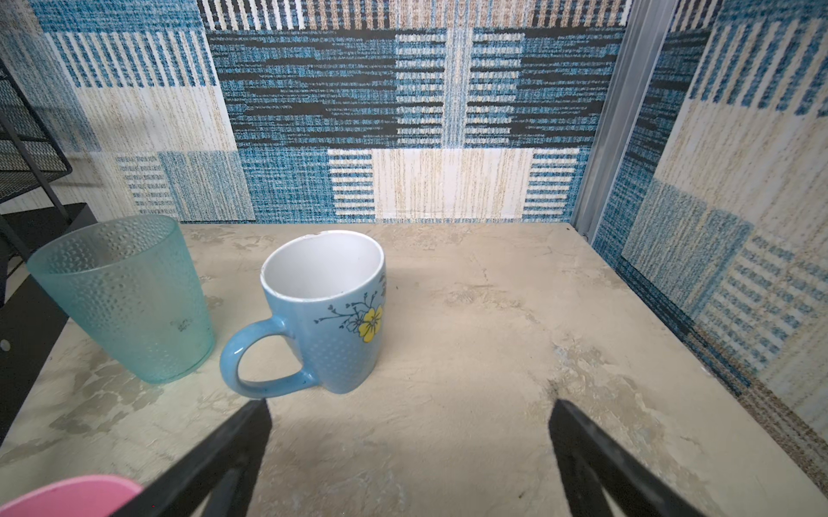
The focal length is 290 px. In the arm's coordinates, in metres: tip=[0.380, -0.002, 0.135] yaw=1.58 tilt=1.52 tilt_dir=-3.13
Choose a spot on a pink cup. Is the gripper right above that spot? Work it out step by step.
Pink cup: at (87, 496)
Going straight down, the gripper lands: below the picture
Offset right in the picture ≈ -0.129 m
Offset up in the picture ≈ -0.003 m
Picture right, in the arm's axes = (cos(yaw), sin(yaw)) = (cos(1.58), sin(1.58)) = (-0.009, 1.000)
Picture up, in the arm's axes = (-sin(yaw), cos(yaw)) = (-1.000, -0.009)
Move = offset right × picture right + offset up × picture up = -0.129 × (-0.009, 1.000) + (-0.003) × (-1.000, -0.009) = (0.004, -0.129) m
New position = tip + move = (0.380, -0.002) + (0.004, -0.129) = (0.384, -0.131) m
Length of the move = √(0.004² + (-0.129)²) = 0.129 m
Lined up (within 0.02 m)? 0.129 ≥ 0.02, so no
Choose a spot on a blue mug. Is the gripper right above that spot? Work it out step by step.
Blue mug: at (323, 275)
Going straight down, the gripper lands: below the picture
Offset right in the picture ≈ -0.077 m
Offset up in the picture ≈ 0.150 m
Picture right, in the arm's axes = (cos(yaw), sin(yaw)) = (cos(1.58), sin(1.58)) = (-0.009, 1.000)
Picture up, in the arm's axes = (-sin(yaw), cos(yaw)) = (-1.000, -0.009)
Move = offset right × picture right + offset up × picture up = -0.077 × (-0.009, 1.000) + 0.150 × (-1.000, -0.009) = (-0.149, -0.078) m
New position = tip + move = (0.380, -0.002) + (-0.149, -0.078) = (0.231, -0.080) m
Length of the move = √((-0.149)² + (-0.078)²) = 0.168 m
Lined up (within 0.02 m)? 0.168 ≥ 0.02, so no
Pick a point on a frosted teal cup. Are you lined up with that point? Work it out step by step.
Frosted teal cup: at (116, 272)
Going straight down, the gripper lands: below the picture
Offset right in the picture ≈ -0.190 m
Offset up in the picture ≈ 0.097 m
Picture right, in the arm's axes = (cos(yaw), sin(yaw)) = (cos(1.58), sin(1.58)) = (-0.009, 1.000)
Picture up, in the arm's axes = (-sin(yaw), cos(yaw)) = (-1.000, -0.009)
Move = offset right × picture right + offset up × picture up = -0.190 × (-0.009, 1.000) + 0.097 × (-1.000, -0.009) = (-0.095, -0.191) m
New position = tip + move = (0.380, -0.002) + (-0.095, -0.191) = (0.285, -0.193) m
Length of the move = √((-0.095)² + (-0.191)²) = 0.213 m
Lined up (within 0.02 m)? 0.213 ≥ 0.02, so no
